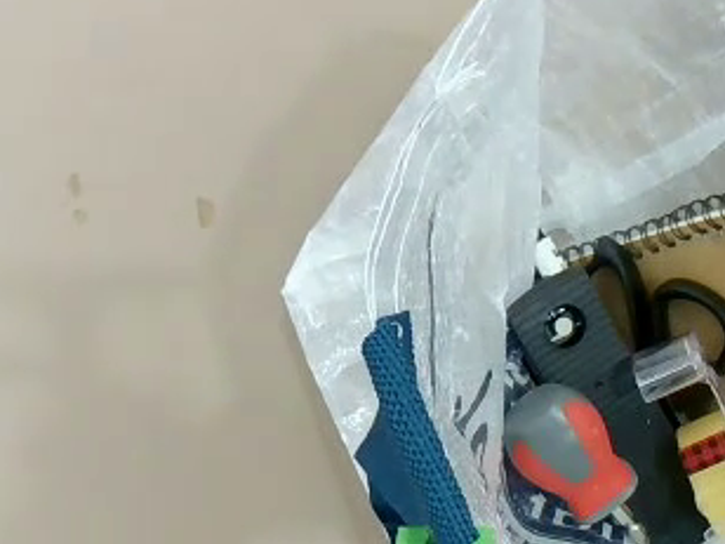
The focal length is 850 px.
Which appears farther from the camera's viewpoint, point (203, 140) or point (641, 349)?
point (203, 140)

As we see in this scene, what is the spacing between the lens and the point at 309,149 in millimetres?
375

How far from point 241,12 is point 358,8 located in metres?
0.054

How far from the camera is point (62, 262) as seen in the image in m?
0.359

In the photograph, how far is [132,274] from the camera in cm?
36.2

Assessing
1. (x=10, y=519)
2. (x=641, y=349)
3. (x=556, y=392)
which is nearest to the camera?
(x=556, y=392)

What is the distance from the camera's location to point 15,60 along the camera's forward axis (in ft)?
1.199

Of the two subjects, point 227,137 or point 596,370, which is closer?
point 596,370

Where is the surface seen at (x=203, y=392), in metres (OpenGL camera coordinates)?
(-0.068, -0.050, -0.360)

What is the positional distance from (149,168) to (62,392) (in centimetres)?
10.3

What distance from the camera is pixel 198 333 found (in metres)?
0.362

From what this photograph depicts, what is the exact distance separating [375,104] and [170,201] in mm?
100

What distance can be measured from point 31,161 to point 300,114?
12.2 cm

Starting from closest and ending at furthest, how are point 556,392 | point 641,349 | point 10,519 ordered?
point 556,392 < point 641,349 < point 10,519

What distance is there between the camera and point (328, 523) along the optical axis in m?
0.359

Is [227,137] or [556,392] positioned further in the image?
[227,137]

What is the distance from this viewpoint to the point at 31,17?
1.207ft

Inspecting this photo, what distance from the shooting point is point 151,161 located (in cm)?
36.7

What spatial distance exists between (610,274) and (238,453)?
172 mm

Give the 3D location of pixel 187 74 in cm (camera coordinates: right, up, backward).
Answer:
(-7.9, 8.9, -37.3)

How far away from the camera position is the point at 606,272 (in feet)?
1.019

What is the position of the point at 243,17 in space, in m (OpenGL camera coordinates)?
(-0.056, 0.116, -0.378)

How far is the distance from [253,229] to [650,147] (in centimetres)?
17.1
